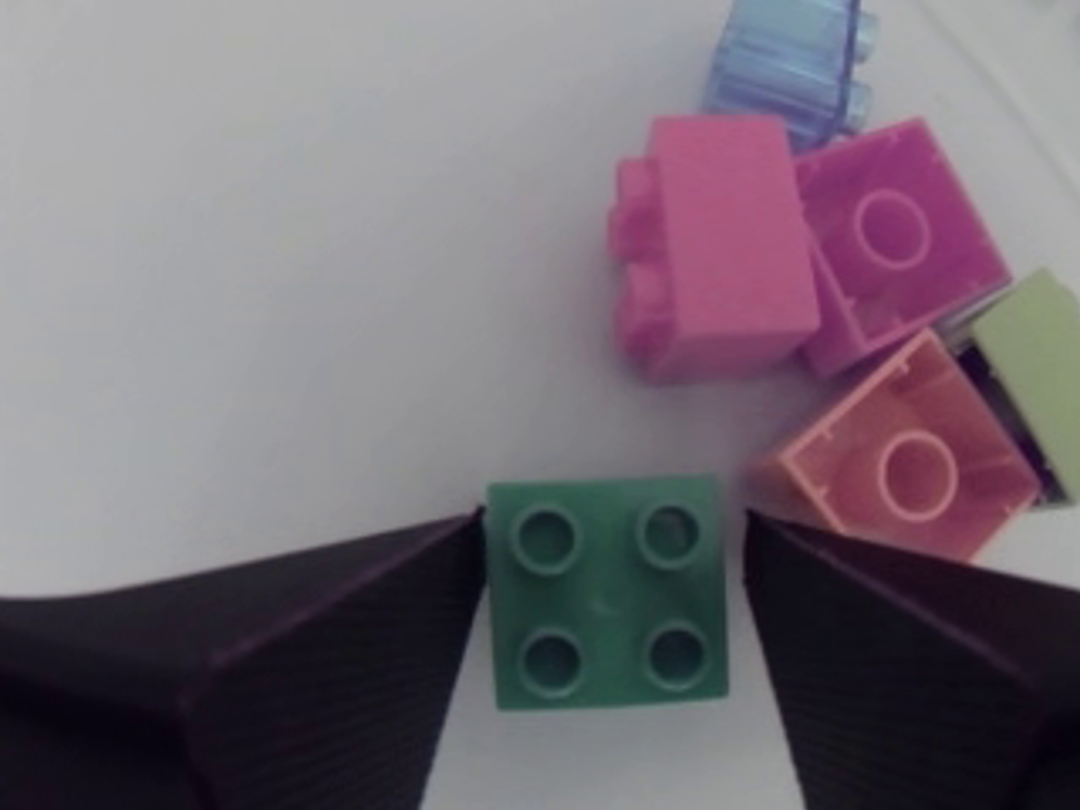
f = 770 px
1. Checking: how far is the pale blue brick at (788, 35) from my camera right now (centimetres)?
11.3
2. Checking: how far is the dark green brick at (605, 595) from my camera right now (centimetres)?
9.6
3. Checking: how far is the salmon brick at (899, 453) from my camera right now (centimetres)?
10.7
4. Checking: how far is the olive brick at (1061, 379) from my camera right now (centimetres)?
10.0
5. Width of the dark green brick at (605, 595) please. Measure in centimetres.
3.1
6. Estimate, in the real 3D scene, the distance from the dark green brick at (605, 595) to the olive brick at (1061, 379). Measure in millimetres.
72
